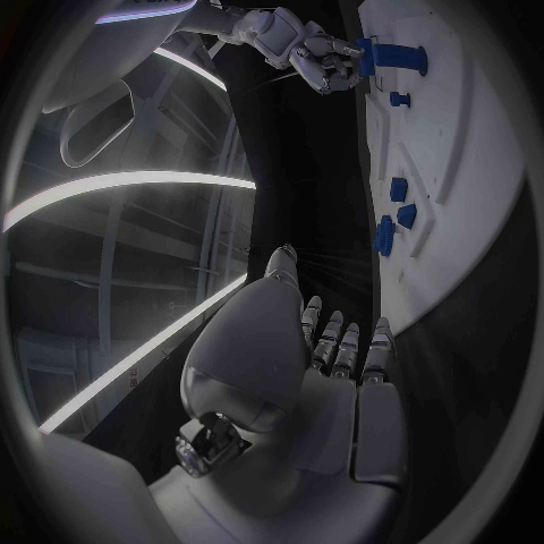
What's nearer the camera in this picture, pixel column 290, row 134 or pixel column 178, row 288? Answer in a sentence.
Pixel column 290, row 134 sits closer.

What's nearer the camera in this picture, pixel column 393, row 207 or pixel column 183, row 151? Answer in a sentence.
Pixel column 393, row 207 sits closer.

What's nearer the camera in this picture, pixel column 405, row 323 or pixel column 173, row 145? Answer in a sentence.
Pixel column 405, row 323 sits closer.

Estimate how far from the lens pixel column 160, row 187 is. In cm, please. Tell me briefly.
Maybe 155 cm.

Give me the direct distance from pixel column 405, row 323 to pixel column 183, row 151. In cm, please. Answer in a sentence.
It comes to 265 cm.

